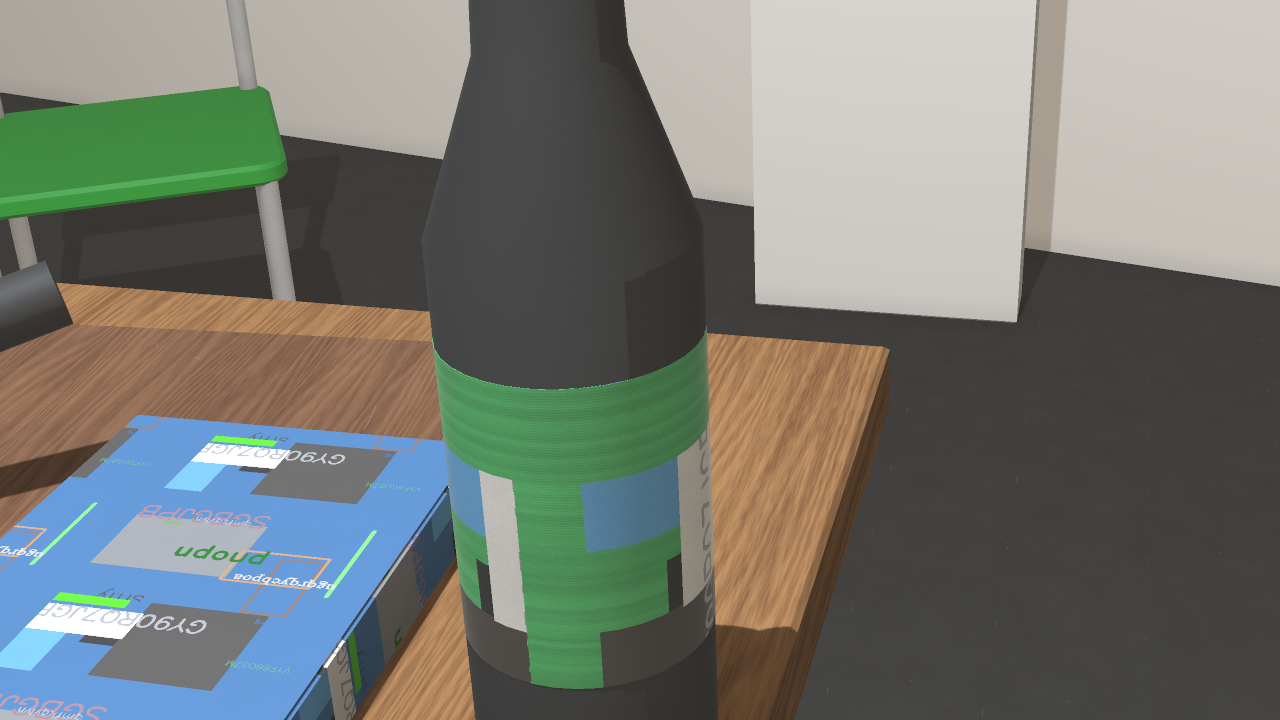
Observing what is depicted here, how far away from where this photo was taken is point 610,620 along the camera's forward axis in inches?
13.97

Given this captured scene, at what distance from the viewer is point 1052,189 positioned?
2.94m

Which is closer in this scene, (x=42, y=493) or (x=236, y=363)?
(x=42, y=493)

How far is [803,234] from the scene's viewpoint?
275.3 centimetres

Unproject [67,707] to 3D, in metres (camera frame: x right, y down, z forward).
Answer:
(-0.138, 0.084, 0.392)

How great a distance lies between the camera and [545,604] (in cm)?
35.3

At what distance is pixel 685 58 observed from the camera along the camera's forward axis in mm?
3210

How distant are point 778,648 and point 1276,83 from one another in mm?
2508

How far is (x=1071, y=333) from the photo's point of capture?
2.68m

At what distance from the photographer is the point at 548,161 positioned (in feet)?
1.04

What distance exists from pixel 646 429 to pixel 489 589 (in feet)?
0.18

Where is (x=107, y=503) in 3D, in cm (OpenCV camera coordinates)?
(-15.7, 4.2, 47.9)

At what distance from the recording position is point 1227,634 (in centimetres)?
192.2

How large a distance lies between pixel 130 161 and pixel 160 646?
6.420 feet

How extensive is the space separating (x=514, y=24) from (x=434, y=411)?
27.7 centimetres

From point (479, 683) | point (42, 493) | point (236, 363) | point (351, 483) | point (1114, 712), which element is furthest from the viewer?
point (1114, 712)

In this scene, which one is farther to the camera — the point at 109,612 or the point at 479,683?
the point at 109,612

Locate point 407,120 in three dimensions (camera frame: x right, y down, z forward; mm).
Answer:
(-520, -535, 3631)

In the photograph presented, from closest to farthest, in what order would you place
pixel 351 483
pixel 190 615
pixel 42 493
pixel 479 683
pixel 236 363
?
1. pixel 479 683
2. pixel 190 615
3. pixel 351 483
4. pixel 42 493
5. pixel 236 363

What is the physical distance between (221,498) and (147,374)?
150 millimetres

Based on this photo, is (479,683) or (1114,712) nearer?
(479,683)

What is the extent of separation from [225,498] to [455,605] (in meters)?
0.08

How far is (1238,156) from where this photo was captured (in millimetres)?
2751
